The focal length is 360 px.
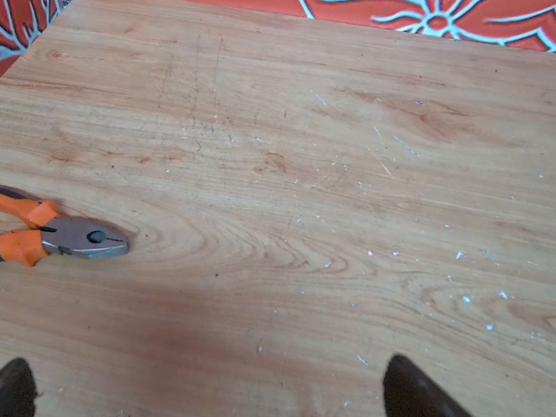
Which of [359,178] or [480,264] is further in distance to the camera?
[359,178]

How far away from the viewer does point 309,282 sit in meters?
0.254

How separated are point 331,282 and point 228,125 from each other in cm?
15.7

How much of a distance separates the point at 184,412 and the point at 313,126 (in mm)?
242

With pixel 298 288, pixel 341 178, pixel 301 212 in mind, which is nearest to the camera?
pixel 298 288

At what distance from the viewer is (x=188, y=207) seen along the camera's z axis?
0.874ft

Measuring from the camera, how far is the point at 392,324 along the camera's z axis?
0.820 ft

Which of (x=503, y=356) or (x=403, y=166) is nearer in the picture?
(x=503, y=356)

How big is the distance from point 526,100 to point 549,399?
0.934 ft

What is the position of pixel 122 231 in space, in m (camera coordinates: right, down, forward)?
(-0.113, 0.016, 0.245)

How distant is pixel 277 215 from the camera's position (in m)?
0.278

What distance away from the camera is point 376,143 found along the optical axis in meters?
0.343

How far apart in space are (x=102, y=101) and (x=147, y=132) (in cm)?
6.3

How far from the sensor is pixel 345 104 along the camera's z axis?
0.369 meters

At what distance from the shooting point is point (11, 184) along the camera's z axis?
24.6 cm

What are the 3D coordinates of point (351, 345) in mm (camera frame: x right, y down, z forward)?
(41, 76, 237)

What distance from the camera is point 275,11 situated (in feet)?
1.479

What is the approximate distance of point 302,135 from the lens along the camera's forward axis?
33.3 centimetres

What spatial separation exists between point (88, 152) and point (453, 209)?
30.0 centimetres

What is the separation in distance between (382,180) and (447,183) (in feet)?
0.174

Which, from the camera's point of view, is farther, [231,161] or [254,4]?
[254,4]

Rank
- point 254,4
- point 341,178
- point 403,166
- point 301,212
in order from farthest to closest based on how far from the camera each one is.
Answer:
point 254,4, point 403,166, point 341,178, point 301,212

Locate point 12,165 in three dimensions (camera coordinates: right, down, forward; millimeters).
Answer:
(-218, -32, 255)
